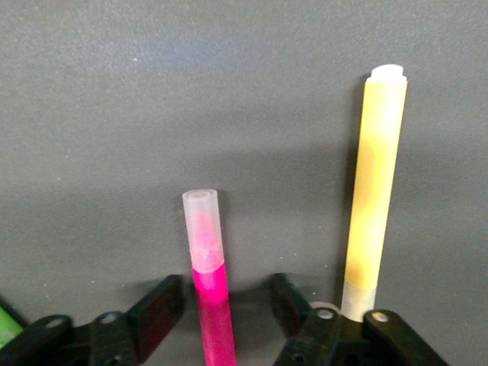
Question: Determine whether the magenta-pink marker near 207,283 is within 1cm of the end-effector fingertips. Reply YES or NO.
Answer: NO

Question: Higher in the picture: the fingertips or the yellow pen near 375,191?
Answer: the yellow pen near 375,191

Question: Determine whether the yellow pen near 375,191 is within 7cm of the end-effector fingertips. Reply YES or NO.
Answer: NO

